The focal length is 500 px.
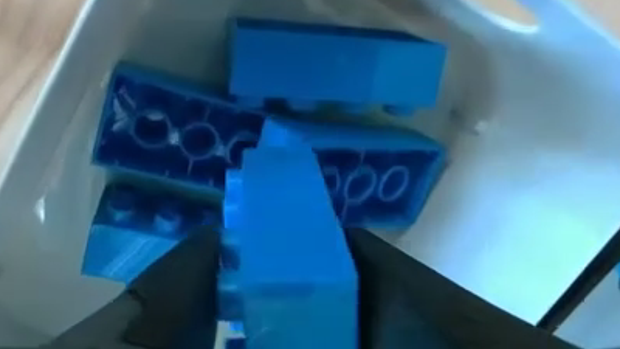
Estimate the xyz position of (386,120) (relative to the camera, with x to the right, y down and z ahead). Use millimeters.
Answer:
(28, -20, 193)

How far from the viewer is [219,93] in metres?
0.166

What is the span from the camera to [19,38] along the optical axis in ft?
0.556

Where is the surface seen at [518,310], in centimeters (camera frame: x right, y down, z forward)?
(6.2, 4.1, 16.2)

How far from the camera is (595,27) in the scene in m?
0.116

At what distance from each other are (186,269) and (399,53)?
0.102 metres

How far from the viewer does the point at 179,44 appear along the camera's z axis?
0.586ft

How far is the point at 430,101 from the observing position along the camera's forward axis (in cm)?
16.1

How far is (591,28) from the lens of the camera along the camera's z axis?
11.7 cm

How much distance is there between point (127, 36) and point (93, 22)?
0.061 m

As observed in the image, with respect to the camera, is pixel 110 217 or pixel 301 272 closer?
pixel 301 272

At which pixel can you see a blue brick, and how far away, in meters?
[282,267], 0.081 meters

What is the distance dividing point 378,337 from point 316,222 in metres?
0.023

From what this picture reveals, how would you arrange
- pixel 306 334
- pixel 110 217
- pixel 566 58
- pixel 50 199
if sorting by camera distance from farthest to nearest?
1. pixel 50 199
2. pixel 110 217
3. pixel 566 58
4. pixel 306 334

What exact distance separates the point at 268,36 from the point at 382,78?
37 millimetres

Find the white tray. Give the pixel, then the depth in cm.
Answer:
[580,82], 14.3 cm

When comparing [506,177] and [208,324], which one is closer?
[208,324]

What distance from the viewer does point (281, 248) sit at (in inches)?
3.41

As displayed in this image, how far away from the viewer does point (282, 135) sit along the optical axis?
15.7 centimetres
